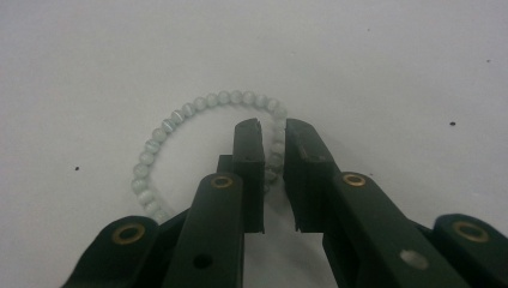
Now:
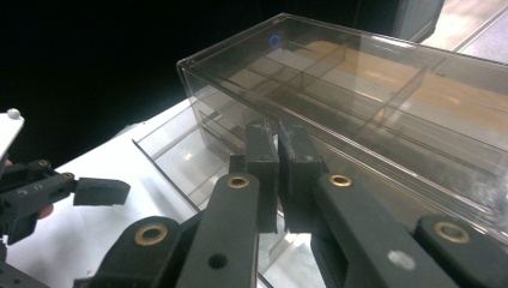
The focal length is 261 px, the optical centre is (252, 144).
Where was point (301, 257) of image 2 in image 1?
out of view
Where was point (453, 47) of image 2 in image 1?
out of view
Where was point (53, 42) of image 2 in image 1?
out of view
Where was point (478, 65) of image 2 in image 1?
out of view
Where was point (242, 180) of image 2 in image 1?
on the gripper
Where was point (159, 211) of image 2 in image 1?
out of view
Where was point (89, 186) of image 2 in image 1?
moved
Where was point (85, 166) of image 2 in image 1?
out of view
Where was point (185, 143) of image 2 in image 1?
out of view
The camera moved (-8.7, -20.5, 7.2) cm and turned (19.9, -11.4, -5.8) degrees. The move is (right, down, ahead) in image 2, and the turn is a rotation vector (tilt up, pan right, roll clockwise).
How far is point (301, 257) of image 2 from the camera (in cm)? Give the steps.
Match in image 1: out of view, so can't triangulate
Depth ~ 19.9 cm
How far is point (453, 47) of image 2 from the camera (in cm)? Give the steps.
Match in image 1: out of view, so can't triangulate
Depth ~ 169.8 cm
